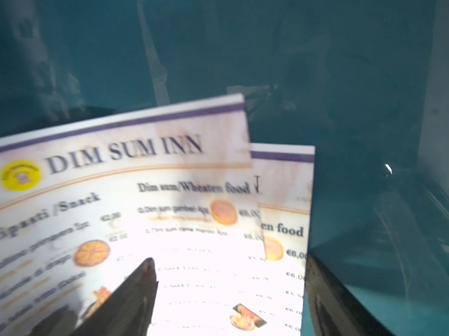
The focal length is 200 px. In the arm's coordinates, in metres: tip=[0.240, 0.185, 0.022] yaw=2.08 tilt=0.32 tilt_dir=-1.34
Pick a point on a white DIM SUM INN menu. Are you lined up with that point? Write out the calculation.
White DIM SUM INN menu: at (65, 202)
Going straight down, the gripper lands at: (233, 262)
Offset right in the picture: about -0.072 m
Offset up in the picture: about 0.030 m
Picture right, in the arm's axes = (cos(yaw), sin(yaw)) = (cos(2.08), sin(2.08)) = (-0.487, 0.873)
Picture up, in the arm's axes = (-sin(yaw), cos(yaw)) = (-0.873, -0.487)
Move = offset right * picture right + offset up * picture up = -0.072 * (-0.487, 0.873) + 0.030 * (-0.873, -0.487) = (0.009, -0.077) m
New position = tip + move = (0.240, 0.185) + (0.009, -0.077) = (0.249, 0.108) m
Length of the move = sqrt(0.009^2 + (-0.077)^2) = 0.078 m
Lined up (within 0.02 m)? 0.078 >= 0.02, so no
